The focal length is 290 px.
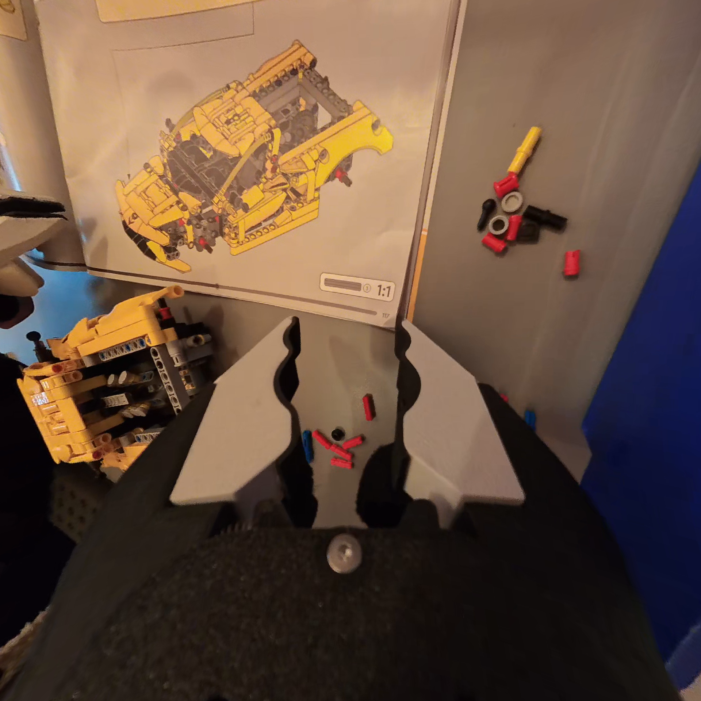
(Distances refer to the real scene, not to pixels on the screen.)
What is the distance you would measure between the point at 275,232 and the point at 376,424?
0.132 metres

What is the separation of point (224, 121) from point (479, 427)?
20.3 cm

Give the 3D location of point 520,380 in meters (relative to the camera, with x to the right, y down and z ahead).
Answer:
(0.084, 0.015, 0.145)

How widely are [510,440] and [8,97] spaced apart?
0.347 m

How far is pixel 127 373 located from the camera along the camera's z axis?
0.666 ft

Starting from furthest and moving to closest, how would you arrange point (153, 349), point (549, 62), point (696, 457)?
point (153, 349)
point (549, 62)
point (696, 457)

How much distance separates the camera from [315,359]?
0.619 ft

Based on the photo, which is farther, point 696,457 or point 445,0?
point 445,0

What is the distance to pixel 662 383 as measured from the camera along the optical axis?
8.4 cm

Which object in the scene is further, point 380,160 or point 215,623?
point 380,160

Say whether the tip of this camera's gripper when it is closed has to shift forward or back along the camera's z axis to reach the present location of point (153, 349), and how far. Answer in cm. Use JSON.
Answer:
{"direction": "forward", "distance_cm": 3.0}

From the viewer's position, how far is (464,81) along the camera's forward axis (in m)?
0.123

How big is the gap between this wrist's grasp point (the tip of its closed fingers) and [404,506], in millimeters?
128

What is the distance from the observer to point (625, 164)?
0.364 feet

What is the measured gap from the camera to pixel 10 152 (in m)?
0.204

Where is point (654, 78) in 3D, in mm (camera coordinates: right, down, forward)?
(106, -95, 103)

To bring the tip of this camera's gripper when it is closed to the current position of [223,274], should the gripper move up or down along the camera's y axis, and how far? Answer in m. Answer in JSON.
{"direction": "up", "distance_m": 0.035}

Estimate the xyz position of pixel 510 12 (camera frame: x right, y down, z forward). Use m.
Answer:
(0.061, -0.129, 0.112)

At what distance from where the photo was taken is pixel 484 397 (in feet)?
0.286

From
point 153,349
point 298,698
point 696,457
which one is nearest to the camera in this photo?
point 298,698

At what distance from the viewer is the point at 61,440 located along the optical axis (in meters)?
0.210

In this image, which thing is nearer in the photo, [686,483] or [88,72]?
[686,483]

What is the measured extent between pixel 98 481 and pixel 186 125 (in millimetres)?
386

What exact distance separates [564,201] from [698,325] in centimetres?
7.0

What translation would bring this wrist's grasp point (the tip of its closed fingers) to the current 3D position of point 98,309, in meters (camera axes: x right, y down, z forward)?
(-0.226, -0.022, 0.113)

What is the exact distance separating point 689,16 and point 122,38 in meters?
0.262

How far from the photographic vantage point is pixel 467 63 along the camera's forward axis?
0.396 feet
